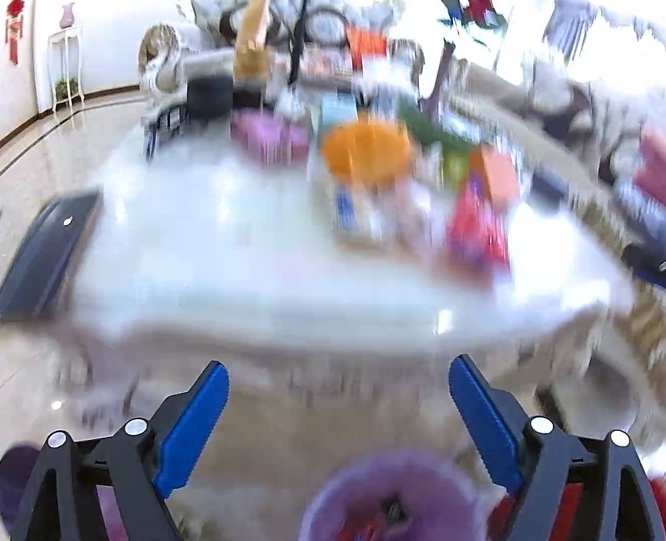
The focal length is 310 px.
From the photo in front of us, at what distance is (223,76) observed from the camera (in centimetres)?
39.3

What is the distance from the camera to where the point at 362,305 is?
0.664ft

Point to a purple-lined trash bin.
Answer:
[391,526]

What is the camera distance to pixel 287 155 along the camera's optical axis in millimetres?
330

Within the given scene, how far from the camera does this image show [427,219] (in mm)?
242

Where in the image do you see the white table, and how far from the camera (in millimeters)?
(248, 258), 216 millimeters

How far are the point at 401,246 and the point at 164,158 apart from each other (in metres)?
0.287

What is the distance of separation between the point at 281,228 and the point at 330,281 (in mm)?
66

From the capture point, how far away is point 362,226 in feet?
0.758

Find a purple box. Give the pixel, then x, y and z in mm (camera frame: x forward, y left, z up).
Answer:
(267, 137), at (324, 74, 150)

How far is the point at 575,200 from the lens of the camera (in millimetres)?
755

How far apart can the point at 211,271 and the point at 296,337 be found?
0.242ft

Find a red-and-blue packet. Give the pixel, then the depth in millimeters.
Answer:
(478, 230), 232 millimeters

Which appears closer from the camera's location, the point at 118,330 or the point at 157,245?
the point at 118,330

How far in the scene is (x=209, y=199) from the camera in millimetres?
263

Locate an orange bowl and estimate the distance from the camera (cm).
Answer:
(368,149), 26.4 cm

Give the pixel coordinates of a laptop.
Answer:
(45, 255)

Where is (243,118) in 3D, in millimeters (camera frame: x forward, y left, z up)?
(369, 119, 204)

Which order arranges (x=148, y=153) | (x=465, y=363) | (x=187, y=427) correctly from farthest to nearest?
(x=148, y=153) → (x=465, y=363) → (x=187, y=427)

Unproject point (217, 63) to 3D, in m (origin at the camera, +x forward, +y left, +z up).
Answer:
(1.424, 0.672, 1.208)

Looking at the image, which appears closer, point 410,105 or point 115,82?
point 410,105

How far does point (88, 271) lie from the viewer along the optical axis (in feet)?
0.583

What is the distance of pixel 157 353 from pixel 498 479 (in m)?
0.192
